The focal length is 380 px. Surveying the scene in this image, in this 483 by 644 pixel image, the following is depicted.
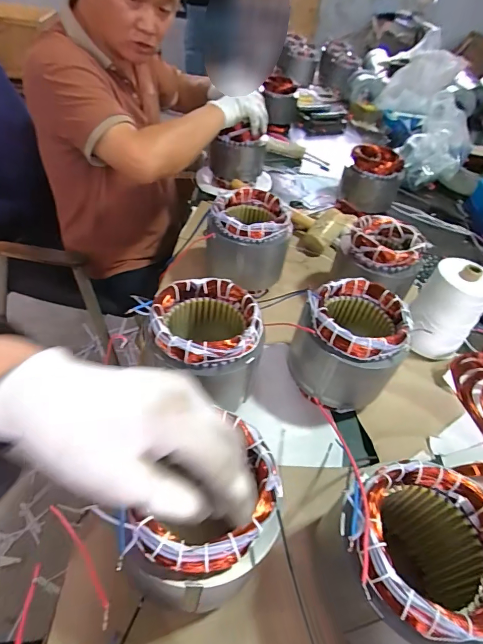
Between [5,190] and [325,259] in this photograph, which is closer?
[325,259]

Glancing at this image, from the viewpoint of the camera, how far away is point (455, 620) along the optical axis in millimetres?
285

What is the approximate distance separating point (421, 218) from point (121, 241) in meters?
0.91

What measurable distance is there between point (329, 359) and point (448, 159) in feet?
3.53

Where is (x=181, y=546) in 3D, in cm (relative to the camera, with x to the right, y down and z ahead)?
(-4.6, 17.2, 29.2)

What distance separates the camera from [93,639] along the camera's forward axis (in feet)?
1.22

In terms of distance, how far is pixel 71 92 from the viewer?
2.566 feet

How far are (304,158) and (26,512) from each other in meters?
1.45

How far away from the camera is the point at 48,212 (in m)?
1.22

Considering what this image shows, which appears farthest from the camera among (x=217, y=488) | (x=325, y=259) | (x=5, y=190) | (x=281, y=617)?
(x=5, y=190)

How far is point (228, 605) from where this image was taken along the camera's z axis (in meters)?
0.40

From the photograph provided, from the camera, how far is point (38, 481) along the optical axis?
1.17 meters

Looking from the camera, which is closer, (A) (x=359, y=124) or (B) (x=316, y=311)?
(B) (x=316, y=311)

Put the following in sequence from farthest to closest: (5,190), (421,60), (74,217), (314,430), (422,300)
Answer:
(421,60)
(5,190)
(74,217)
(422,300)
(314,430)

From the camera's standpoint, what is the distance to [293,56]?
2.21m

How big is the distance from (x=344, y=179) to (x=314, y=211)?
0.467 feet

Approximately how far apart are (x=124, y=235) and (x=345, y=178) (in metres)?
0.66

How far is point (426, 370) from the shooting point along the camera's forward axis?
0.68 metres

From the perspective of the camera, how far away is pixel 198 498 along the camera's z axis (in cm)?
19.8

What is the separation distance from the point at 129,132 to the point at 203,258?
0.971 feet

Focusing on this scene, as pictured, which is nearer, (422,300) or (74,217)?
(422,300)

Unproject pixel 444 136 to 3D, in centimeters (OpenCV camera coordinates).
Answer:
(68.8, -62.6, 129.0)

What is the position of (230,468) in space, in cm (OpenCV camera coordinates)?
(-0.6, 7.4, 19.4)
